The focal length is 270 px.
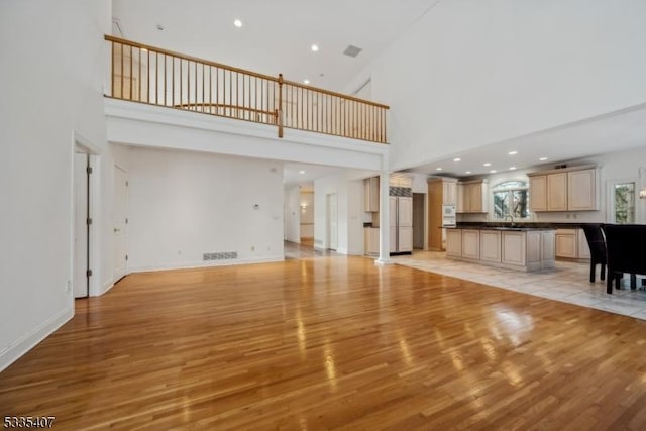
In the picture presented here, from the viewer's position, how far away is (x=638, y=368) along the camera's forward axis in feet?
6.71

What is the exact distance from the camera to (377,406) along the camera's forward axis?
63.5 inches

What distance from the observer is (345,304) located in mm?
3596

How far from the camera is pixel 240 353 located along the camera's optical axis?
228 cm

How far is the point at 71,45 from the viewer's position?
3.04 metres

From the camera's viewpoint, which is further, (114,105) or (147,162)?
(147,162)

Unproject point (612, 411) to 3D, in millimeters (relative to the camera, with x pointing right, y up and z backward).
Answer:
(1707, -1156, -1592)

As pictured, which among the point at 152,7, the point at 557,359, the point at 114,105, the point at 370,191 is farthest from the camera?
the point at 370,191

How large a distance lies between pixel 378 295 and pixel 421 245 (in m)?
6.65

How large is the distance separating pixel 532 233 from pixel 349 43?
20.9 feet

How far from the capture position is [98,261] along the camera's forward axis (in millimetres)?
3961

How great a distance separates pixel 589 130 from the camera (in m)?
4.73

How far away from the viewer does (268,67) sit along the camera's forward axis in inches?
325

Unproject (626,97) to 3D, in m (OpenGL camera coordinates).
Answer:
(3.65, 1.42, -3.25)

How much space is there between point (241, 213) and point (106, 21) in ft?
13.7

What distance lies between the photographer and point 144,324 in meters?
2.93

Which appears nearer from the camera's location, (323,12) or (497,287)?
(497,287)

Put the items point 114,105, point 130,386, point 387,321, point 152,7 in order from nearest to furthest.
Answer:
1. point 130,386
2. point 387,321
3. point 114,105
4. point 152,7

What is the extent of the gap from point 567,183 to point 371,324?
25.0 ft

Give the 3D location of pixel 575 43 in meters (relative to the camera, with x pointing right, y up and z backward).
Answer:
(3.47, 2.35, -3.70)

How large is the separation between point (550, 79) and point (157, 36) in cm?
833

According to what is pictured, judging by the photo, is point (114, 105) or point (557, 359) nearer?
point (557, 359)

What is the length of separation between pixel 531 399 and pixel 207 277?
5051mm
